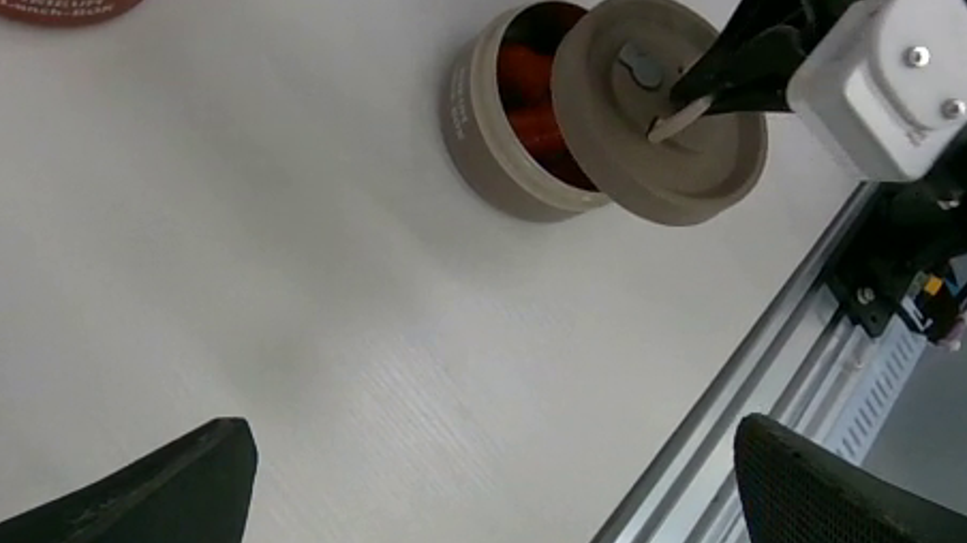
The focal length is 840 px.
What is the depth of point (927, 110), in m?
0.226
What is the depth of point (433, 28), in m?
0.464
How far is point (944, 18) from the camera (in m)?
0.224
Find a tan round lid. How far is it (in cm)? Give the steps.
Pixel: (621, 63)
Edge pixels: (597, 8), (711, 216)
Span in the image = √((711 − 597)² + (216 − 8)²) = 237 px
True span ≈ 10.7 cm
Depth = focal length × true span ÷ span in the image = 840 × 10.7 ÷ 237 = 37.9 cm
